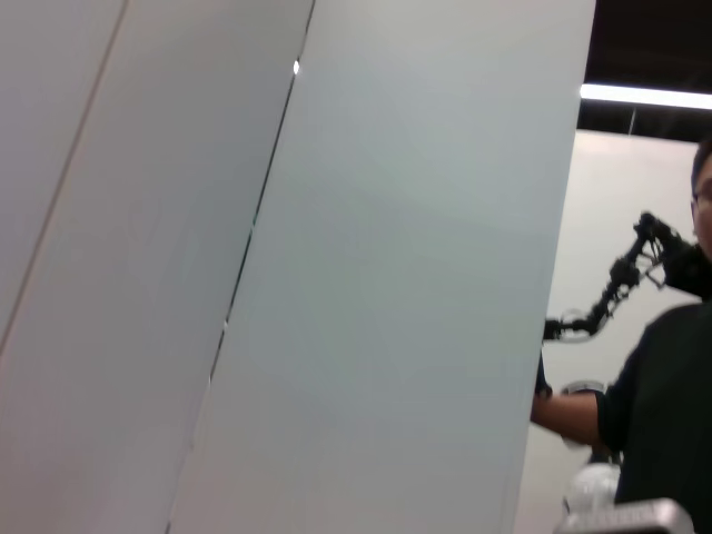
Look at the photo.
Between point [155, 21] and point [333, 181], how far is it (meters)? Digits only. 0.368
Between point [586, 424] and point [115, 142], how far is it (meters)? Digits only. 0.882
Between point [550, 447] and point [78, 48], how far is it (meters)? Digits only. 2.368
